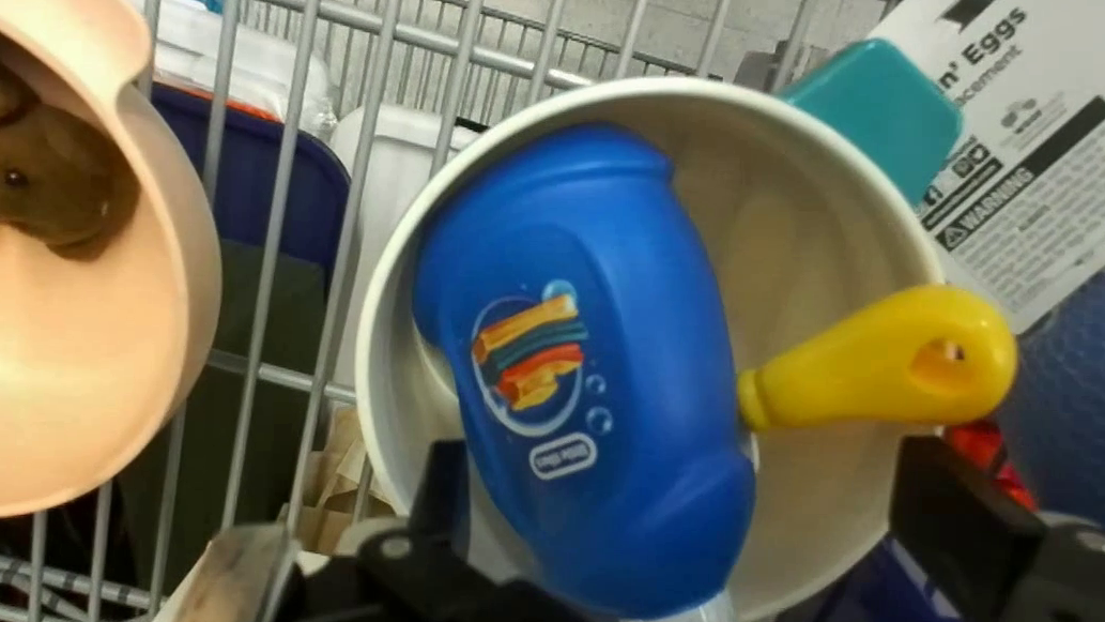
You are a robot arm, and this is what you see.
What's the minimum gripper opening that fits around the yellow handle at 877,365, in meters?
0.024 m
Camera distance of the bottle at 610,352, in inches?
6.2 in
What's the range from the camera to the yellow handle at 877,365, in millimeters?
153 mm
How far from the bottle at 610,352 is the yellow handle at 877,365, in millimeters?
52 mm
